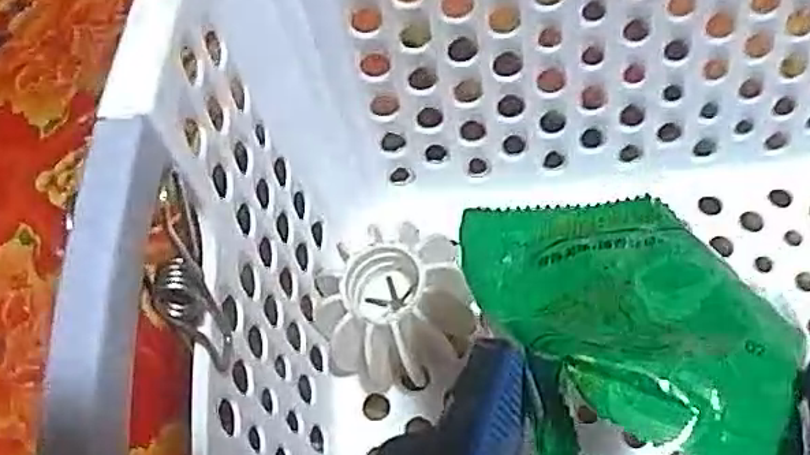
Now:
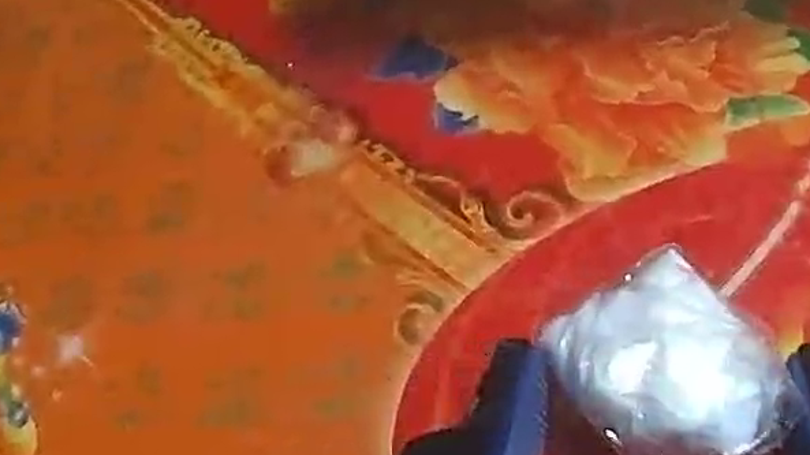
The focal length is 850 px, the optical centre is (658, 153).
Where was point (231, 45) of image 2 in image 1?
out of view
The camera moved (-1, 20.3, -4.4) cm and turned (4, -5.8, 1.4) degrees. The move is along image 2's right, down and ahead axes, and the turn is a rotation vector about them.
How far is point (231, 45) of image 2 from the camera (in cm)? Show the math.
In image 1: out of view, so can't triangulate
Estimated depth ~ 19.1 cm
